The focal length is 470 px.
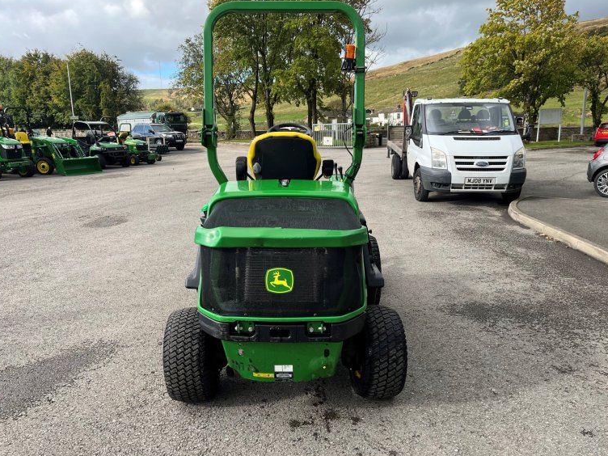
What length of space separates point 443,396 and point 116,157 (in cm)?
2050

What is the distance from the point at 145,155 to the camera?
22.6 meters

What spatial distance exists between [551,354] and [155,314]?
358 cm

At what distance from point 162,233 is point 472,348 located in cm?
577

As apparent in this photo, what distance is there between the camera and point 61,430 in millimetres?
2865

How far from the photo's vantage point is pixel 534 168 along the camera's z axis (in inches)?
691

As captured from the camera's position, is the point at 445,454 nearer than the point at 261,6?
Yes

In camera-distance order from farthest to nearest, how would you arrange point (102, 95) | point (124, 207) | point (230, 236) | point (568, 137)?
1. point (102, 95)
2. point (568, 137)
3. point (124, 207)
4. point (230, 236)

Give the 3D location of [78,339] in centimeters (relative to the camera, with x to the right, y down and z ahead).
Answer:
(-199, 98, 413)

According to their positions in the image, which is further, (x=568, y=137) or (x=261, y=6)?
(x=568, y=137)

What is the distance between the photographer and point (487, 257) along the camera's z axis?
21.7 feet

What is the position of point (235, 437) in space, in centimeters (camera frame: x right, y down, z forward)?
(-41, 125, 280)

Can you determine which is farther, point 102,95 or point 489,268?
point 102,95

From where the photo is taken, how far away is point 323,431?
285cm

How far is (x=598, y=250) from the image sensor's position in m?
6.40

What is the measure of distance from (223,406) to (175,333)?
586 mm

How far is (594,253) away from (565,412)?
13.8ft

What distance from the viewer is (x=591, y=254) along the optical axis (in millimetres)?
6525

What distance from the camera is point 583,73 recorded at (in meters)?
33.3

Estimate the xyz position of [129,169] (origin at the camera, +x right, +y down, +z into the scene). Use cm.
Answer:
(-758, -255, 2041)

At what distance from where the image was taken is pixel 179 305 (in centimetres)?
485

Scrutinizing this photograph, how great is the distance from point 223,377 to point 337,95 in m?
36.3

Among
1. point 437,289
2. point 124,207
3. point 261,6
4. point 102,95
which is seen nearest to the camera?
point 261,6
